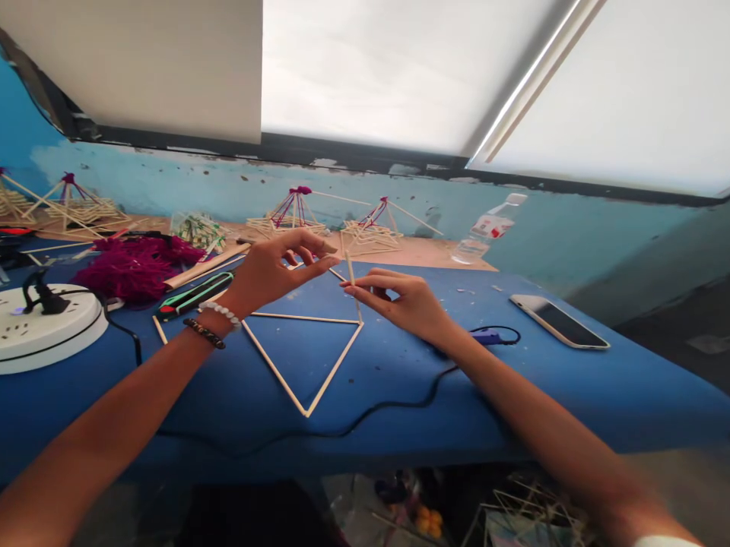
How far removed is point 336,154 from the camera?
2.094 ft

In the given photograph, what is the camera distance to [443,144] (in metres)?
0.718

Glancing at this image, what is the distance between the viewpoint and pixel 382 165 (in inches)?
27.62

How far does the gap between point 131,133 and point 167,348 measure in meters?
0.685

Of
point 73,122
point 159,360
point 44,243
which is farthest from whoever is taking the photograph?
point 73,122

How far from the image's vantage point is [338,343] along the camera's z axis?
0.340m

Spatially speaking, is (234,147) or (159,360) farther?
(234,147)

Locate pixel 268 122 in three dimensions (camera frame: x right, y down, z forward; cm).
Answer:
(-22.1, -46.7, 53.3)

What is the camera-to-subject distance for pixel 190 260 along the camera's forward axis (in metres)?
0.406

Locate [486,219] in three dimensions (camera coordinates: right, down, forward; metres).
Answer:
(0.273, -0.170, 0.681)

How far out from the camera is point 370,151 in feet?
2.181

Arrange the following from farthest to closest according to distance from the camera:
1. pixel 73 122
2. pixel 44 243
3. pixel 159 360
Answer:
pixel 73 122
pixel 44 243
pixel 159 360

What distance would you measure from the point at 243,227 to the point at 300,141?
1.036ft

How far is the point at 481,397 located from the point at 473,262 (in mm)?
514

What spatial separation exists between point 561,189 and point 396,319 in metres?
0.980

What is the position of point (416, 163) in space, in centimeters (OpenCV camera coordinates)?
(12.8, -39.4, 72.6)

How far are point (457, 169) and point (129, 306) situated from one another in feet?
2.969

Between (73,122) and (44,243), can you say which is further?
(73,122)

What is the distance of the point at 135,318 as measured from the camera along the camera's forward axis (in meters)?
0.269

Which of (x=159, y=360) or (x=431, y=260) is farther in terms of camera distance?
(x=431, y=260)

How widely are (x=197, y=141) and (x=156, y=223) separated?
0.948 ft

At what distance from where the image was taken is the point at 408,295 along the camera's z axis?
0.939 feet

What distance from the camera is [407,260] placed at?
0.688m
